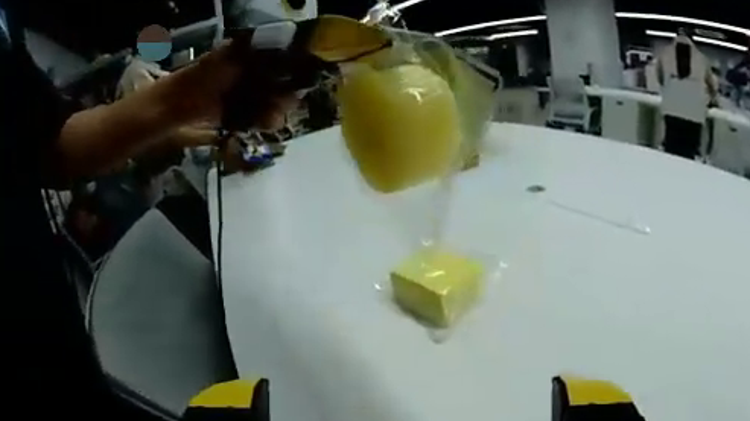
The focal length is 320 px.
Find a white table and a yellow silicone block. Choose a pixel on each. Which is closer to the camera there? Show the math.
White table: pixel (680, 322), depth ≈ 25.4 cm
Yellow silicone block: pixel (440, 286), depth ≈ 32.9 cm
Compare the depths: 25.4 < 32.9
Closer to the camera: white table
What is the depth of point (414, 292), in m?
0.346
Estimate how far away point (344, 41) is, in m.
0.160
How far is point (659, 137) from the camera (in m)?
2.408
